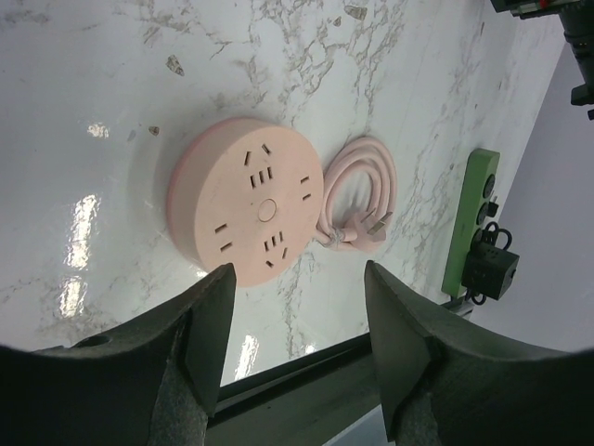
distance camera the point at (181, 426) The depth is 8.3 cm.
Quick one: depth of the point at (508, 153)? 65.4 cm, roughly.
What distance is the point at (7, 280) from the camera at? 15.8 cm, roughly.
